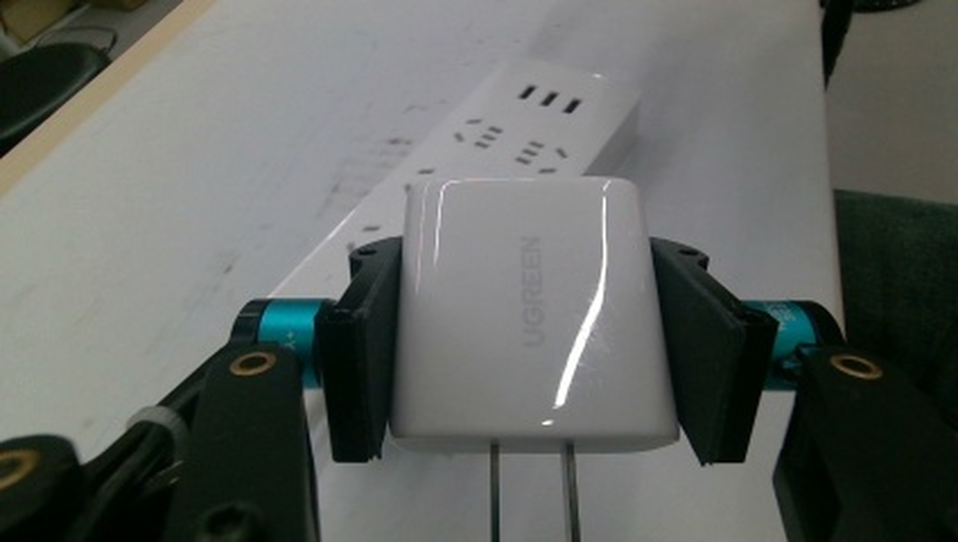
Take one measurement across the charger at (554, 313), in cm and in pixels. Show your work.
Actual size ≈ 4.6 cm
Opposite edges: (401, 313), (658, 313)
Size in pixels = 658 − 401 = 257 px
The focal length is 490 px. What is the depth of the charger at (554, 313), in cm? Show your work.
Depth = focal length × actual size / size in pixels = 490 × 4.6 / 257 = 8.8 cm
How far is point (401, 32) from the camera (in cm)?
38.4
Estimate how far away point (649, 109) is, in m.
0.30
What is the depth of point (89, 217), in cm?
31.1
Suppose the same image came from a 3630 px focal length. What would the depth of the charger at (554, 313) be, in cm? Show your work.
Depth = focal length × actual size / size in pixels = 3630 × 4.6 / 257 = 65.0 cm
